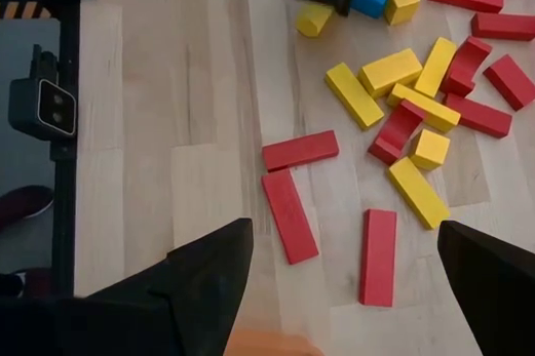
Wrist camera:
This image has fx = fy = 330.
Query: Suppose a gust pushed the red block near 293,227 rightward in the camera's view. Would that bring it nearer to the yellow block near 416,191 side to side?
Result: Yes
Query: Where would the yellow block near 416,191 land, bottom or top, once the image is given a quarter-turn clockwise?
Result: Bottom
Query: In a NumPy image array indexed as img[row, col] with row 0 at the top, is the row index of the yellow block near 416,191 smaller than that of the blue block near 373,8?
Result: No
Query: Want the blue block near 373,8 closer to the image centre? Push it from which side, right or left?
Result: Right
Query: If I flick the blue block near 373,8 sideways toward whichever left-or-right border of the image is farthest, does it go left or right?
Result: Left
